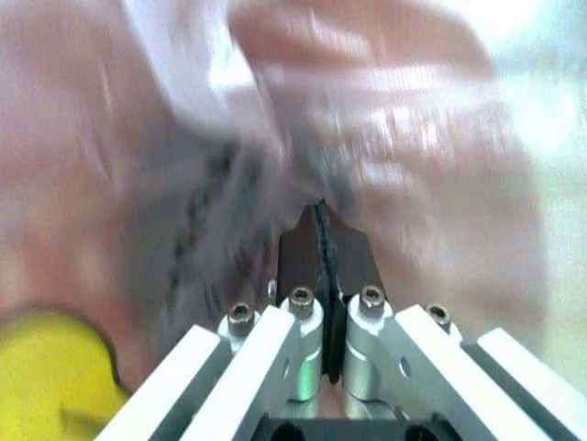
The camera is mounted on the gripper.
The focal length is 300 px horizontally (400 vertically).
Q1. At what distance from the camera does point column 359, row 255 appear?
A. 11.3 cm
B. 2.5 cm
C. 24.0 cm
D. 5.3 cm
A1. A

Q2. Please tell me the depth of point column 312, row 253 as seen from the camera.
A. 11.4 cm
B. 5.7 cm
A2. A

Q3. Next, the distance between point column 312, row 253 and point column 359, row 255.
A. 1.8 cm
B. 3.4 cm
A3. A

